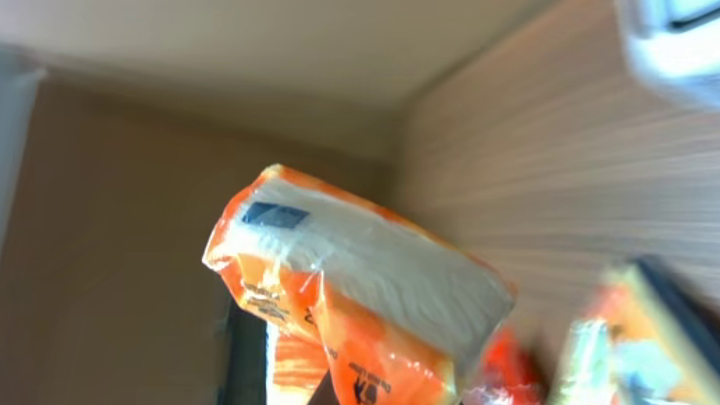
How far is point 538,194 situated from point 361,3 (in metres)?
0.31

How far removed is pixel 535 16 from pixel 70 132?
86.6cm

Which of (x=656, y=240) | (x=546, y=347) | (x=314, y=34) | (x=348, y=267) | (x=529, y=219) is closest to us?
(x=348, y=267)

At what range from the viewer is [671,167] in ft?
0.90

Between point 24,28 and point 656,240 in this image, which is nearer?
point 656,240

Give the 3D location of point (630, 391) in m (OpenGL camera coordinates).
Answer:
(0.141, -0.099, -0.224)

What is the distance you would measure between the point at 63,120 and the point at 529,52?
34.16 inches

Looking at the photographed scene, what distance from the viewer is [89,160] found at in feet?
2.99

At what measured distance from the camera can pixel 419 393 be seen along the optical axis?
62 mm

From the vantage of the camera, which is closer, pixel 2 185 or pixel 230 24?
pixel 230 24

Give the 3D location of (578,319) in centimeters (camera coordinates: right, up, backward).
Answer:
(16.9, -9.0, -33.6)

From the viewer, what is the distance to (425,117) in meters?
0.80

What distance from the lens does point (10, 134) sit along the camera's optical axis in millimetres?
898

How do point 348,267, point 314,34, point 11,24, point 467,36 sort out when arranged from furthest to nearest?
point 11,24 > point 314,34 > point 467,36 > point 348,267

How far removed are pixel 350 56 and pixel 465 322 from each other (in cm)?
68.3

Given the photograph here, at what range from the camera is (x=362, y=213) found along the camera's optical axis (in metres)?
0.08

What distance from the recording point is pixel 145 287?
0.92 meters

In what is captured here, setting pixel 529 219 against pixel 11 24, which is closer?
pixel 529 219

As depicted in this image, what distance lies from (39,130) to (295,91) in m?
0.49

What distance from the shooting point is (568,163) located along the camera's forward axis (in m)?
0.38

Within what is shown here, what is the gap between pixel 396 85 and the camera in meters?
0.80

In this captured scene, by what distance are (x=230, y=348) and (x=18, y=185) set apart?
1.934ft

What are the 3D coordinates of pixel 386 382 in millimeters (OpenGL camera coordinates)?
(4, -25, -63)
